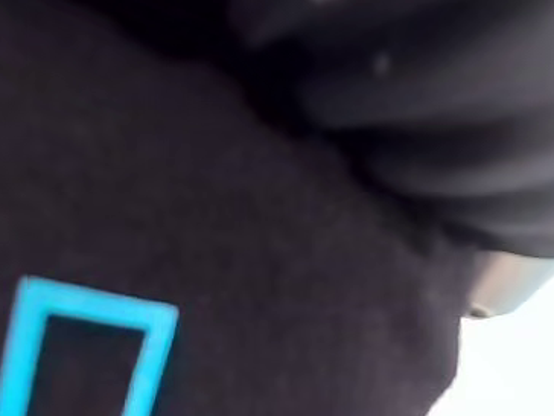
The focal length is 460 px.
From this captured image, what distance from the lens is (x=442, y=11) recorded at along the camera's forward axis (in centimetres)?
5.5

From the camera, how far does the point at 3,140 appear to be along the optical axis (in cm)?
5.2

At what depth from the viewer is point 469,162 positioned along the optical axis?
67mm

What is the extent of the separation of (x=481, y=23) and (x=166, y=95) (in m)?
0.036

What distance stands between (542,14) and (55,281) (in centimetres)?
5.9

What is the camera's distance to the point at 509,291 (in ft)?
0.315

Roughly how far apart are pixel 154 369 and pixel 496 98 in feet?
0.177

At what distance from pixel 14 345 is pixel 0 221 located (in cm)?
1.4

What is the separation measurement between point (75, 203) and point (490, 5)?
5.0 centimetres

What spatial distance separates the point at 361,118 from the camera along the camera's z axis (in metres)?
0.067

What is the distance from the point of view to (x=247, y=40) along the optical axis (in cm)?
6.5

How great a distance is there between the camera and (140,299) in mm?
58

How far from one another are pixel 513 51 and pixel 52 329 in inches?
2.38

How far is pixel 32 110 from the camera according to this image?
0.175 ft

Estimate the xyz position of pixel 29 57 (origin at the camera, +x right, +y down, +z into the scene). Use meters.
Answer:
(-0.028, -0.017, 0.053)

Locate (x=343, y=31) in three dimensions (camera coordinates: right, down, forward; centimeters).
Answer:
(0.8, -2.1, 6.0)

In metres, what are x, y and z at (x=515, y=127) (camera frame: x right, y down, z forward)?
(0.029, -0.009, 0.063)

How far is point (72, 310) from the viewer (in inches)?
2.11
